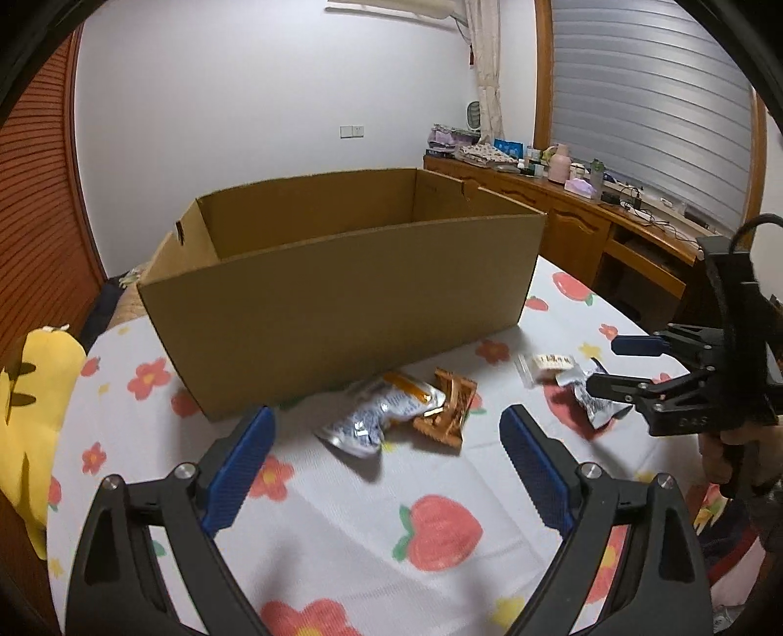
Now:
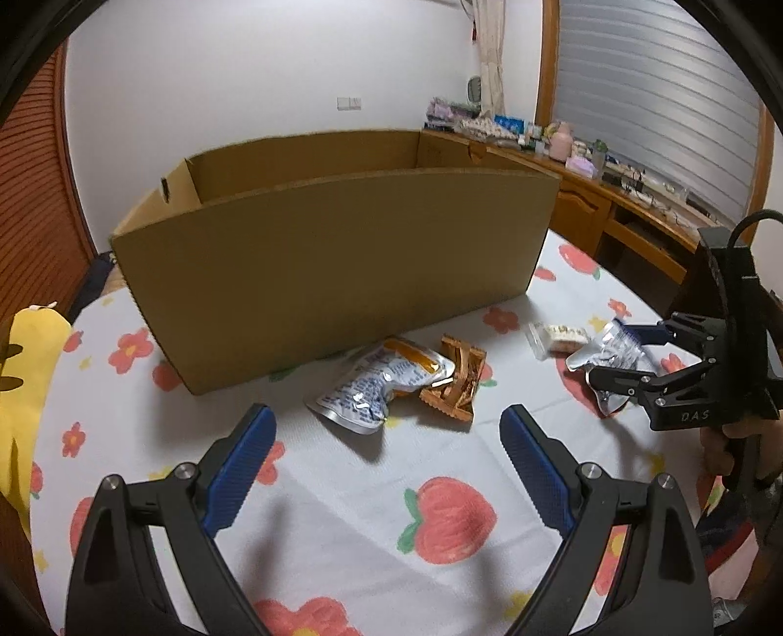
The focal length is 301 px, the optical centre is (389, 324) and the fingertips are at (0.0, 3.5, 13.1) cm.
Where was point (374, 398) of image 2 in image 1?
[373, 426]
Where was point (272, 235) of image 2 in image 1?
[282, 287]
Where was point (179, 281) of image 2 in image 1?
[201, 325]
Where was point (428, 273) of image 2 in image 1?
[422, 313]
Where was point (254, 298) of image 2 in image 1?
[267, 339]
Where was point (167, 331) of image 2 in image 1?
[188, 366]
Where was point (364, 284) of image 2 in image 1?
[364, 326]
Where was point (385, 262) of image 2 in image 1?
[382, 307]
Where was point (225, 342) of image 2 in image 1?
[241, 376]
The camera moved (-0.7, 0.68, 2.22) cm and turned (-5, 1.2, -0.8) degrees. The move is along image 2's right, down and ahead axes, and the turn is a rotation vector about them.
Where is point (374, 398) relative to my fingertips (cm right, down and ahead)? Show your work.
Same point in image 1: (373, 426)
Lens distortion: small
Corrected for the turn = (373, 426) rotated by (5, -1.2, 0.8) degrees = (366, 397)
Parallax in x = 366 - 374 = -8 px, too small to triangulate
Depth by eye ≈ 16.6 cm
Right of the camera = (x - centre x) * depth / focal length = (374 - 389) * 16.6 / 301 = -0.8 cm
Down from the camera = (y - centre y) * depth / focal length = (398 - 324) * 16.6 / 301 = 4.1 cm
Offset = (right, down, depth) - fingertips = (-0.8, 4.1, 16.6) - (0.0, 3.5, 13.1) = (-0.8, 0.6, 3.5) cm
Between the fingers? no
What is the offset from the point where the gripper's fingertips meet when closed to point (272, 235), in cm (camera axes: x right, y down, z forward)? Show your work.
Same point in image 1: (282, 287)
Lens distortion: too large to triangulate
Depth by eye ≈ 13.0 cm
Right of the camera ≈ -5.5 cm
Down from the camera ≈ -4.2 cm
Offset = (right, down, depth) - fingertips = (-5.5, -4.2, 13.0) - (0.0, 3.5, 13.1) = (-5.5, -7.7, -0.1) cm
Between the fingers? no
